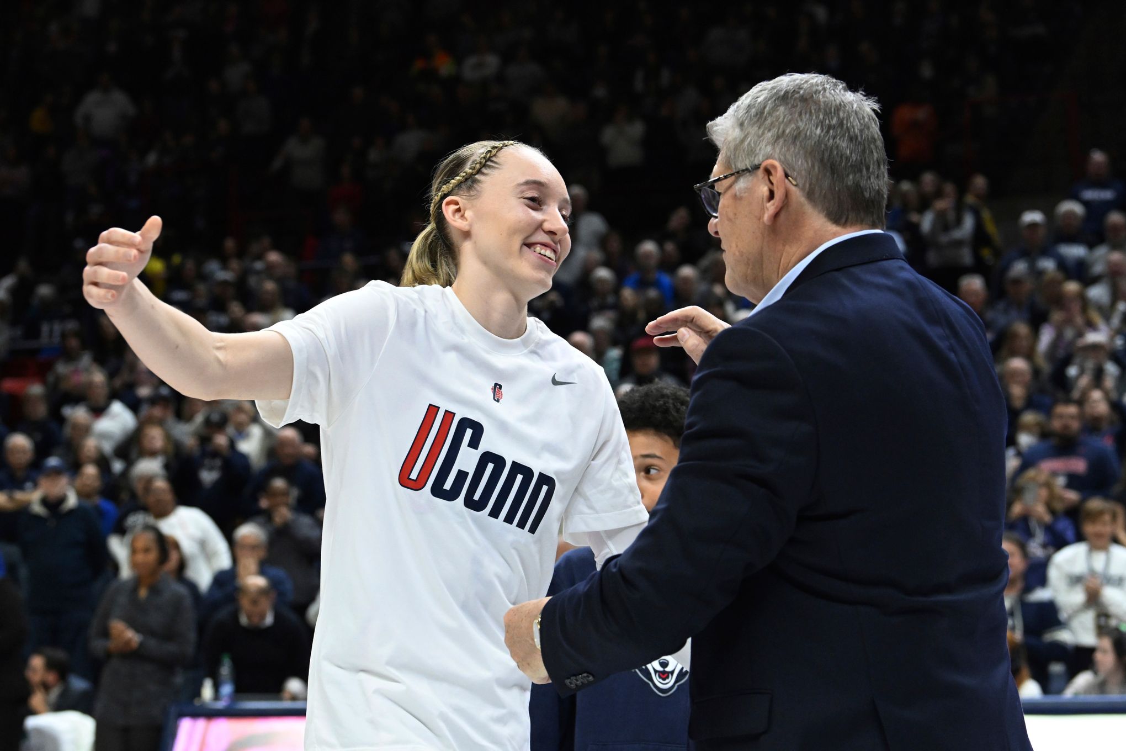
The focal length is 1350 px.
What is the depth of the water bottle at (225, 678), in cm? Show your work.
Edge pixels: (226, 653), (225, 704)
True size ≈ 31.6 cm
Size in the image = √((226 − 225)² + (704 − 653)²) = 51 px
Depth = focal length × true size / size in the image = 1350 × 31.6 / 51 = 836.5 cm
